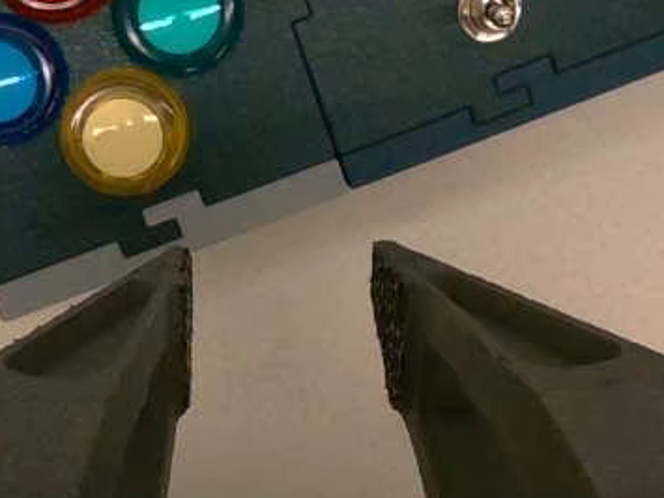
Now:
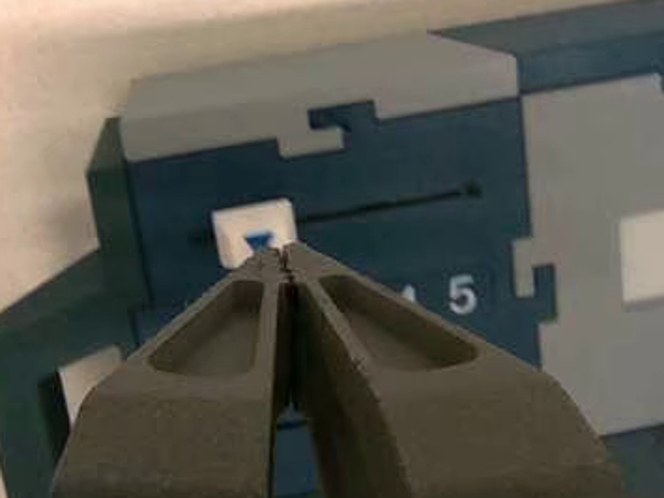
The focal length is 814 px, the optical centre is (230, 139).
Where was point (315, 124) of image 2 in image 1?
out of view
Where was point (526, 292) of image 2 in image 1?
out of view
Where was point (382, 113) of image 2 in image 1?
out of view
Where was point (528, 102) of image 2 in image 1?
out of view
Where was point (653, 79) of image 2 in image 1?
out of view
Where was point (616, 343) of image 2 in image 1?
out of view
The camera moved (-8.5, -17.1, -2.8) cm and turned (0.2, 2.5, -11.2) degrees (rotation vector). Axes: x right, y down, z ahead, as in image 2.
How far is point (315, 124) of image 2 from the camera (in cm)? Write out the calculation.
In image 1: out of view, so can't triangulate
Depth by eye: about 19.8 cm
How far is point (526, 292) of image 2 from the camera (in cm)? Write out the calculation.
In image 1: out of view, so can't triangulate
Depth by eye: about 21.2 cm
